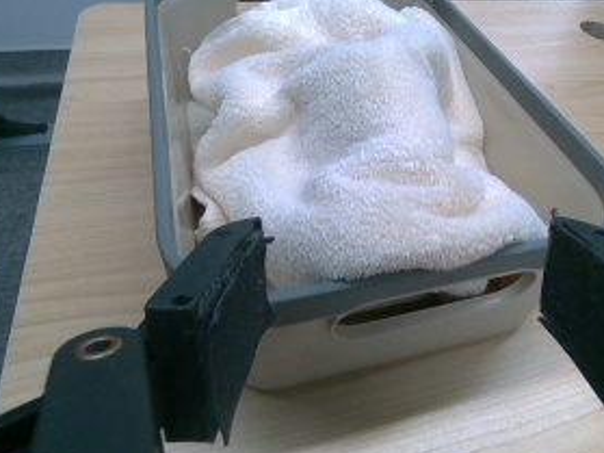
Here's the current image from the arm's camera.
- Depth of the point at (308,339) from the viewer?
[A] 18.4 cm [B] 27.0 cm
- A
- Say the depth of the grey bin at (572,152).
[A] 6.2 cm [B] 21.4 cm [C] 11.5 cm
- B
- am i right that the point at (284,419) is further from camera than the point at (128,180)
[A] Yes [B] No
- B
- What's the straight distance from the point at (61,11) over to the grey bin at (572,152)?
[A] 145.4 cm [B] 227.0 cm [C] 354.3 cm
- A
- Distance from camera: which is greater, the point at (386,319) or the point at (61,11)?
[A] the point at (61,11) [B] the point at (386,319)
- A
